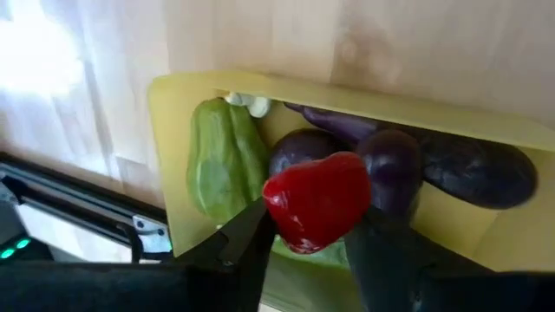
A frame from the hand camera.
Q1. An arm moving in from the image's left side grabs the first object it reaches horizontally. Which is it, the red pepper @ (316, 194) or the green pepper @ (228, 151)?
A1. The green pepper.

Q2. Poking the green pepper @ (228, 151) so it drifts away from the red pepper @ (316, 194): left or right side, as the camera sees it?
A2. Right.

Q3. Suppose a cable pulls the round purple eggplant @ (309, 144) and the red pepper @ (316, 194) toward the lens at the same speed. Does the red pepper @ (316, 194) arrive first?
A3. Yes.

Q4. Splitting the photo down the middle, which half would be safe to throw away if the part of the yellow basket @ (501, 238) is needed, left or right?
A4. Left.

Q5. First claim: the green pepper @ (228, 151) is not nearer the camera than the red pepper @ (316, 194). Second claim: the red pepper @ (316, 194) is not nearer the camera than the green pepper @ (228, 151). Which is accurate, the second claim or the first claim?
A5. The first claim.

